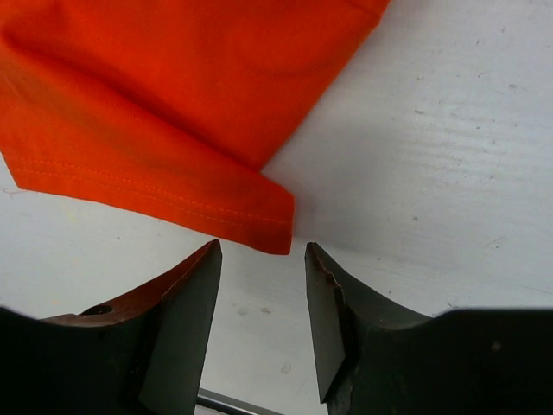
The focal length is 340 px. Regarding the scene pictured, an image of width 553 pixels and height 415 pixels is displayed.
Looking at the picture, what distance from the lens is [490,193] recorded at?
0.13 m

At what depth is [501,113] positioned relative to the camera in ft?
0.38

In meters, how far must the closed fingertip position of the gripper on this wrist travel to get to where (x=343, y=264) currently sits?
0.04

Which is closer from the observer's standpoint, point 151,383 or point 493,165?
point 151,383

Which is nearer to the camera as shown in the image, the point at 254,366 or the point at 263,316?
the point at 263,316

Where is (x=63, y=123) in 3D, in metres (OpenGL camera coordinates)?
(-0.102, 0.043, -0.159)

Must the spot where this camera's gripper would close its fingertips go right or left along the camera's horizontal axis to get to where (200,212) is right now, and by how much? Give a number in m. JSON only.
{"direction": "left", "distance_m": 0.030}

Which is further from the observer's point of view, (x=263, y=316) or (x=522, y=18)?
(x=263, y=316)

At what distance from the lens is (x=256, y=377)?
0.24 m

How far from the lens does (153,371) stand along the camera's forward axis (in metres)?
0.07

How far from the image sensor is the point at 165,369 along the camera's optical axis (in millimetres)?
76

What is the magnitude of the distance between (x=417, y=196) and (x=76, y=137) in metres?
0.16

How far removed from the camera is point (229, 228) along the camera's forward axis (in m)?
0.16

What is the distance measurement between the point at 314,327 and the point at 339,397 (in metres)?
0.04

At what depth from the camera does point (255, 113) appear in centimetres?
13.4

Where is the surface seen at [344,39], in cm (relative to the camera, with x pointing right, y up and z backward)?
(2.2, 5.6, -10.8)

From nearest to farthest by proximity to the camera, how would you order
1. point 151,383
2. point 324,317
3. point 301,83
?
point 151,383, point 324,317, point 301,83

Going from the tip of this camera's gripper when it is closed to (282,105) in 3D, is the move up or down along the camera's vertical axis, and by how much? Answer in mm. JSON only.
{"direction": "up", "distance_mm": 57}

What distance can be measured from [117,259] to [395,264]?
0.17 meters

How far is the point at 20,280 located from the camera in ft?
0.83

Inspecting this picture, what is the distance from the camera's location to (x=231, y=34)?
0.12 meters

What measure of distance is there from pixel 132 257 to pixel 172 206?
0.06 m

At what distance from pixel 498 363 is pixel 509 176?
0.399ft

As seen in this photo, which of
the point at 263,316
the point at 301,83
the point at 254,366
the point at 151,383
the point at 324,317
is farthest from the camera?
the point at 254,366

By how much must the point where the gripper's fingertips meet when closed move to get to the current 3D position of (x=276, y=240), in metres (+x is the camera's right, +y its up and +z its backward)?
(0.006, 0.003, -0.010)

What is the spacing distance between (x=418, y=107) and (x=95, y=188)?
0.16m

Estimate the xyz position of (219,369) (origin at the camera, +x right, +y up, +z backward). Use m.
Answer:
(-0.041, -0.114, -0.244)
